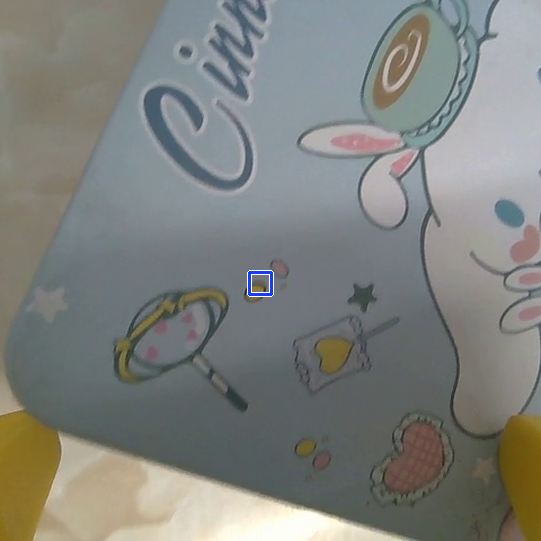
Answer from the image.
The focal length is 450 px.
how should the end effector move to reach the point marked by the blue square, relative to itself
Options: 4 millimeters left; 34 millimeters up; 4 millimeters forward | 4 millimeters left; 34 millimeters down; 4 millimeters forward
4 millimeters left; 34 millimeters up; 4 millimeters forward
